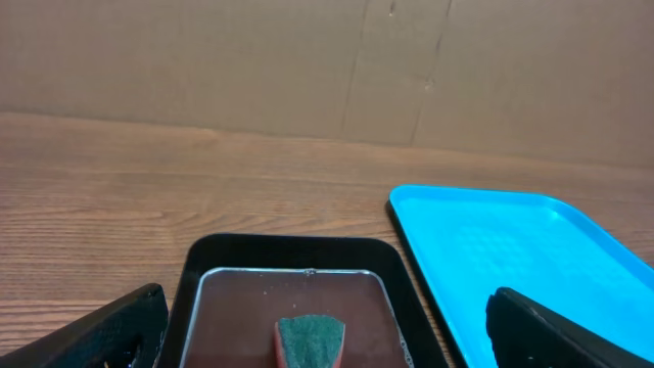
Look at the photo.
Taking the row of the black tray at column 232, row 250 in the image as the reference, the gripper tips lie below it.
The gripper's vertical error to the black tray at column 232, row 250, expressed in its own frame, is 117 mm down.
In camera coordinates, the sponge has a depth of 238 mm.
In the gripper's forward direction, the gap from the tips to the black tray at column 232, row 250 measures 176 mm.
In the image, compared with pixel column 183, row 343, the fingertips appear higher.
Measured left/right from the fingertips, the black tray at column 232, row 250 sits 88 mm left.
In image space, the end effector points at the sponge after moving down.
